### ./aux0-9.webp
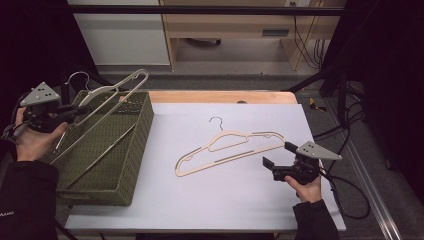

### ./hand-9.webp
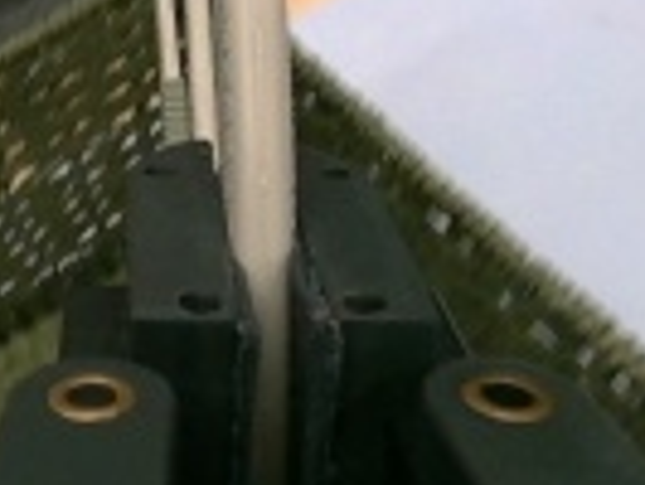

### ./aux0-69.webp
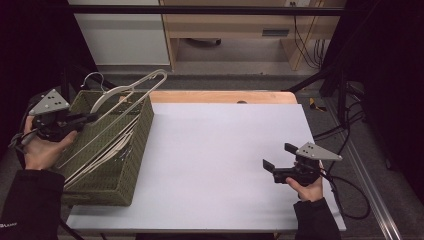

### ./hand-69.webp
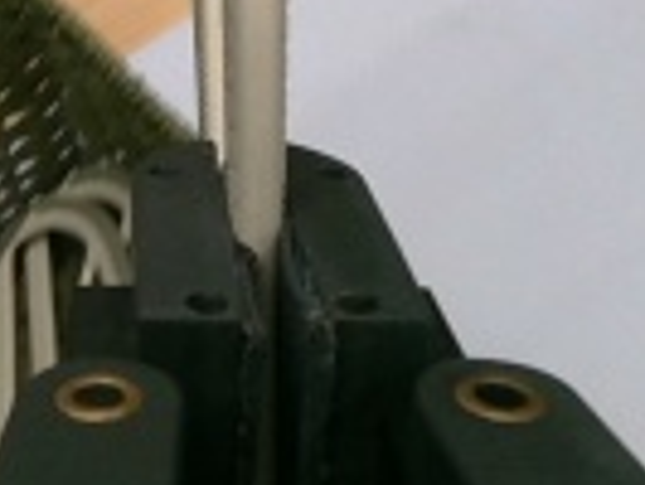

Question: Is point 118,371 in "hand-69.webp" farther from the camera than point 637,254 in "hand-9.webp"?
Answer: no

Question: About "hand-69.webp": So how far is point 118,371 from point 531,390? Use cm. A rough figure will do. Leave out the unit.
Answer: 3

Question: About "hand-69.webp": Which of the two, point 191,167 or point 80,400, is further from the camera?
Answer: point 191,167

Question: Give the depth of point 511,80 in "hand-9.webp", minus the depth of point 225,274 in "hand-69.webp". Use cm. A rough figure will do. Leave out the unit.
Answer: 38

